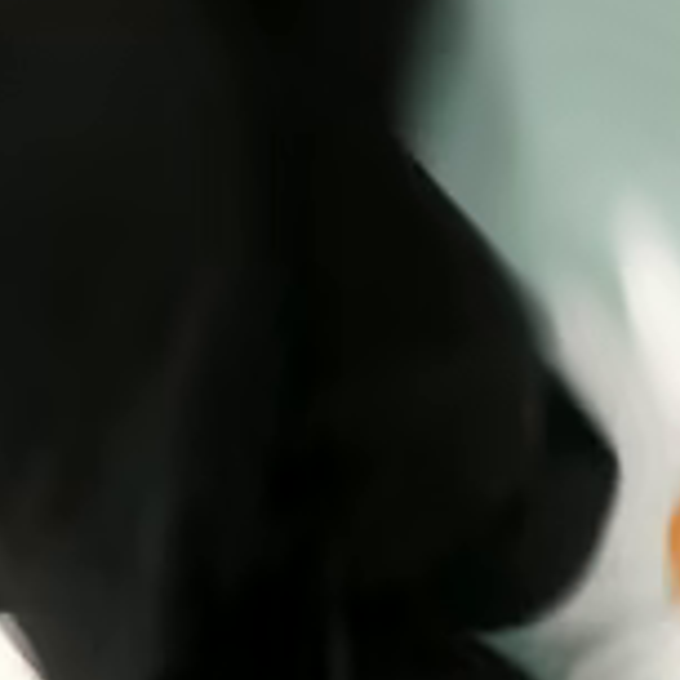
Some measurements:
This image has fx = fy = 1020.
### How far into the scene is pixel (500, 153), counting from the camera? Answer in a sentence.
The image puts pixel (500, 153) at a depth of 20.3 cm.

### How far into the scene is pixel (597, 197), counting from the camera? Answer in a sentence.
The image puts pixel (597, 197) at a depth of 19.2 cm.

### How far into the scene is pixel (655, 593), counting from the camera? Answer in a sentence.
The image puts pixel (655, 593) at a depth of 21.2 cm.

### How far into the scene is pixel (668, 513), counting from the camera? Answer in a sentence.
The image puts pixel (668, 513) at a depth of 20.3 cm.

### How far into the scene is pixel (535, 260), counting from the camera? Answer in a sentence.
The image puts pixel (535, 260) at a depth of 20.6 cm.

### How far into the scene is pixel (593, 277), counting from the camera? Answer in a sentence.
The image puts pixel (593, 277) at a depth of 19.8 cm.

